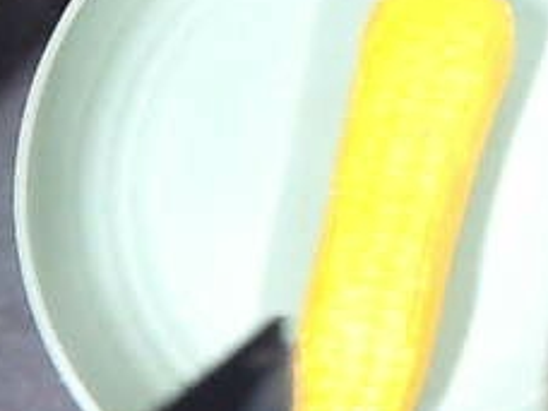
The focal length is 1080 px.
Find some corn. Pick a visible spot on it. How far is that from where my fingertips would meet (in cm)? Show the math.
Where the fingertips would meet: at (424, 343), depth ≈ 13.4 cm
Corn: at (407, 222), depth ≈ 26.0 cm
Ahead = object depth - fingertip depth = 26.0 - 13.4 = 12.6 cm
Right of the fingertips ≈ -0.4 cm
Down from the fingertips ≈ -0.5 cm
Straight-line distance = √(ahead² + right² + down²) = √(12.6² + (-0.4)² + (-0.5)²) = 12.6 cm
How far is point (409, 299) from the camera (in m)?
0.26
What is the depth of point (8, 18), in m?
0.33
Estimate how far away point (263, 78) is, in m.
0.31
